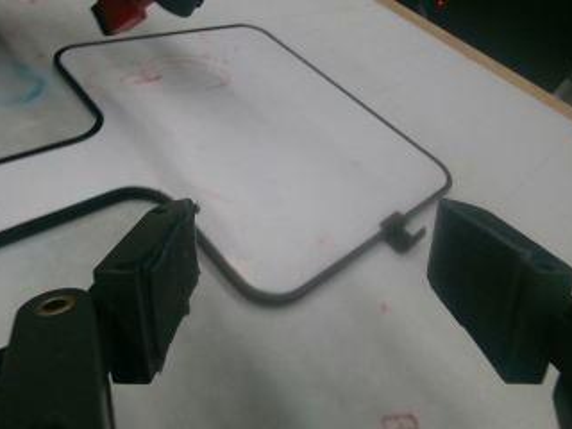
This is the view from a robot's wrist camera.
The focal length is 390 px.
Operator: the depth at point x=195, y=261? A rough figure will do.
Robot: about 10 cm
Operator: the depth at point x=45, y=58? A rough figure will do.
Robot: about 22 cm
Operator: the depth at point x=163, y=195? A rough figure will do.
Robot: about 17 cm
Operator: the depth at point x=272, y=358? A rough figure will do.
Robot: about 14 cm
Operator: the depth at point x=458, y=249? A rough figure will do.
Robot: about 9 cm
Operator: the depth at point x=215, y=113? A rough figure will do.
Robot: about 22 cm
